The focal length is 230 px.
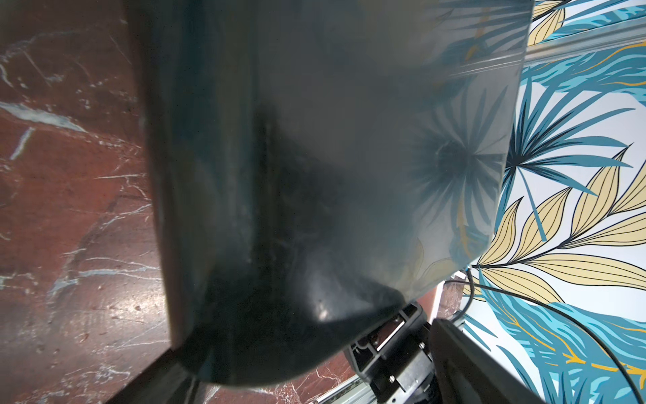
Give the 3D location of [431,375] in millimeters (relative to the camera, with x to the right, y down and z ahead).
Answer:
(90, 135, 186)

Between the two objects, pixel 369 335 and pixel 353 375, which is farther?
pixel 353 375

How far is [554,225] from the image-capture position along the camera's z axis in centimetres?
57.0

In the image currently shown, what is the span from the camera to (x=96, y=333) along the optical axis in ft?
0.59

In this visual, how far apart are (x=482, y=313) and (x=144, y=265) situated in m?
0.86

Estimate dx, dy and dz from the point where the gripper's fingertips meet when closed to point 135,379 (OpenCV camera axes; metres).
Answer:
(-0.052, -0.004, -0.033)

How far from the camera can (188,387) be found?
0.08 meters

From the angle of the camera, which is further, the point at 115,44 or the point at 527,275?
the point at 527,275

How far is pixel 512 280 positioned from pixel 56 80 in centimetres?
90.8

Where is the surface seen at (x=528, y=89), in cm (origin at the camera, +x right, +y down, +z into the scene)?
(57.1, -29.0, 62.3)

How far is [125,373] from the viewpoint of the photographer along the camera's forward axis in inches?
7.74

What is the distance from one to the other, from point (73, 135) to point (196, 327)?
165 millimetres

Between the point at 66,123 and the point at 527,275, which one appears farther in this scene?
the point at 527,275

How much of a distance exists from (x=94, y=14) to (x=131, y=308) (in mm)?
206

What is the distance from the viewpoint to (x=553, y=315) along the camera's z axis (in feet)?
1.85

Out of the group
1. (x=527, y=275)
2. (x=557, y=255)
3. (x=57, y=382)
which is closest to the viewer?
(x=57, y=382)

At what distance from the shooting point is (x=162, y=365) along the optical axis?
68mm

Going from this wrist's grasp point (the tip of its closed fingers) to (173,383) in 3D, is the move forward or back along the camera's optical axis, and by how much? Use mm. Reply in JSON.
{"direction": "back", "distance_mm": 26}

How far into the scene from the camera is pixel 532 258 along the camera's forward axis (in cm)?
60.3

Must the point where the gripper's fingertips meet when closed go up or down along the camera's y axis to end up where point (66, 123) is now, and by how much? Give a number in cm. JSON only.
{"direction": "up", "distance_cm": 10.0}

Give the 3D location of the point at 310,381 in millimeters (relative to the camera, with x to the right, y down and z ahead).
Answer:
(-17, 255, 341)

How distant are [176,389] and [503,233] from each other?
81.9 centimetres

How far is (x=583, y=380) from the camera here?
1.707 ft

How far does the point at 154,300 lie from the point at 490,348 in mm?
872

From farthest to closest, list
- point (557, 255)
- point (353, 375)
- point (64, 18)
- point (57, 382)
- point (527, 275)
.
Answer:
point (527, 275)
point (557, 255)
point (353, 375)
point (57, 382)
point (64, 18)

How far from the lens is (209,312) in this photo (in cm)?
9.2

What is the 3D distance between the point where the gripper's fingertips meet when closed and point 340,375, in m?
0.37
